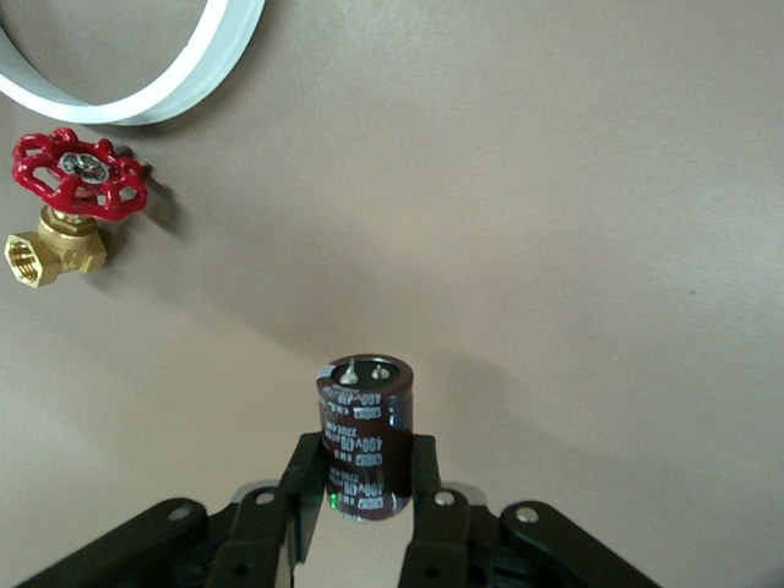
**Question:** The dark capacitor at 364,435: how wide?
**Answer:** 2.8 cm

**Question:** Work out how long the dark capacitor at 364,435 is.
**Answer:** 5.2 cm

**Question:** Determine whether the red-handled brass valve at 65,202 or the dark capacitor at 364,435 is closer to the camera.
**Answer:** the dark capacitor

